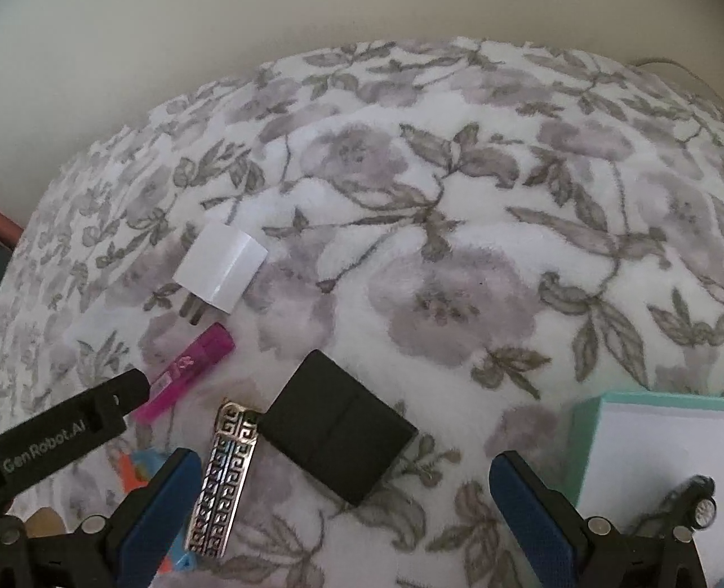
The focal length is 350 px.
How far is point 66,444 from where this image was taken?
0.251ft

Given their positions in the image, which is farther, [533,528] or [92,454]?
[92,454]

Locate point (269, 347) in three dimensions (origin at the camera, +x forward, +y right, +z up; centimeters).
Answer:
(17.4, -4.8, -2.7)

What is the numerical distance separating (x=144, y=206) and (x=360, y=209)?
8.75 inches

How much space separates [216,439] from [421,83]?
0.916 feet

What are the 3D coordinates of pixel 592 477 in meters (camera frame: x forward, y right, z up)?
(0.106, 0.099, -0.071)

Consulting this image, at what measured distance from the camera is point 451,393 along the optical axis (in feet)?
0.461

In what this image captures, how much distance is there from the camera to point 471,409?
0.445 ft

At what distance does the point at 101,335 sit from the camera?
217mm

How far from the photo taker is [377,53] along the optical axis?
277 millimetres

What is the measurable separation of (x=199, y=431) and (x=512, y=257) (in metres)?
0.185

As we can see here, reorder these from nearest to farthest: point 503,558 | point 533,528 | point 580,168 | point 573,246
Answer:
point 533,528
point 503,558
point 573,246
point 580,168

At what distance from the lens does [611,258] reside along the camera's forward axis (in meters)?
0.141

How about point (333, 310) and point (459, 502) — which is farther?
point (333, 310)

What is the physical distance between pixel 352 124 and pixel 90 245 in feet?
0.966

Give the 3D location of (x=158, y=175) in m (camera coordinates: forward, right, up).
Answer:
(0.291, -0.199, 0.128)

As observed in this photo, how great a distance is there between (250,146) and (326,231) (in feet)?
0.446

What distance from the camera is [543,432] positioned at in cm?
12.3

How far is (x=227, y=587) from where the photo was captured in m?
0.121

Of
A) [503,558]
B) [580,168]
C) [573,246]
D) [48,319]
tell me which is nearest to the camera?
[503,558]

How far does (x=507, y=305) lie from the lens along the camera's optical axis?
0.490ft

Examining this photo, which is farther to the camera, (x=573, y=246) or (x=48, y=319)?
(x=48, y=319)

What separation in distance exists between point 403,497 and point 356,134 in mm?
217
